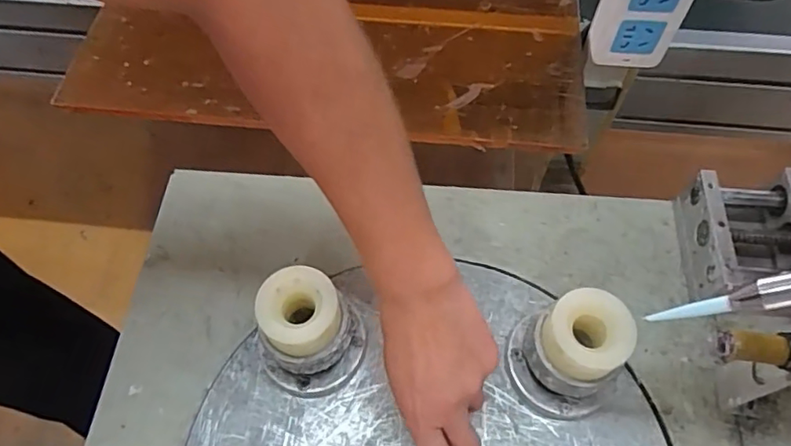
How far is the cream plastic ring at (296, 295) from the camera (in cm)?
36.6
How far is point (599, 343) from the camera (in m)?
0.341
